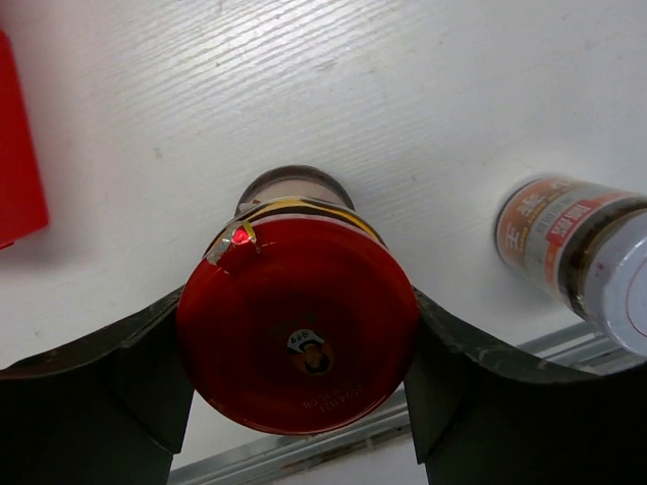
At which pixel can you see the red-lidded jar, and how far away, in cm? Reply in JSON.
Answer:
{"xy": [299, 324], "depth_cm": 10.5}

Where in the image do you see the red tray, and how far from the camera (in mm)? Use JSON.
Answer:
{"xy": [18, 151], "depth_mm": 198}

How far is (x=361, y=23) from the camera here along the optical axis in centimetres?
20.3

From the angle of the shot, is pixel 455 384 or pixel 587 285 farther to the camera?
pixel 587 285

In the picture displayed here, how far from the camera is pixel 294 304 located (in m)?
0.10

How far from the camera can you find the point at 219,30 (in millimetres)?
200

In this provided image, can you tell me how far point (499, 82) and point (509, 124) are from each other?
2.4 centimetres

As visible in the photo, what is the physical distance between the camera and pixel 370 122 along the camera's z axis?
0.22 meters

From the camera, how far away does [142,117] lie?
0.21m

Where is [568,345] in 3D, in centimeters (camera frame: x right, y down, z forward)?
(16.4, 6.9, 26.8)

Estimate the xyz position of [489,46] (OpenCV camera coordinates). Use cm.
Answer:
(8.7, -10.3, 21.0)

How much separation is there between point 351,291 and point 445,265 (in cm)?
15.6

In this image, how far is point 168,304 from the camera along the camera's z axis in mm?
116

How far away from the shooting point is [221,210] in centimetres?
22.7

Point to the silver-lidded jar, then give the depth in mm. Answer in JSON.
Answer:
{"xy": [578, 264], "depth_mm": 166}

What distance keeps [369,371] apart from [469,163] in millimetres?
158

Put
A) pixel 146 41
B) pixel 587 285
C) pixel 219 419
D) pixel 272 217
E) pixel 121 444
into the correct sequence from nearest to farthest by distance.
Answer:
pixel 121 444 < pixel 272 217 < pixel 587 285 < pixel 146 41 < pixel 219 419

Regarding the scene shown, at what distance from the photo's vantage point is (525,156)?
22.8 cm

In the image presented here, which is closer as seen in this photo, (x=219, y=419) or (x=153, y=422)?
(x=153, y=422)

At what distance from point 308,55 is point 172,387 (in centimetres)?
17.0
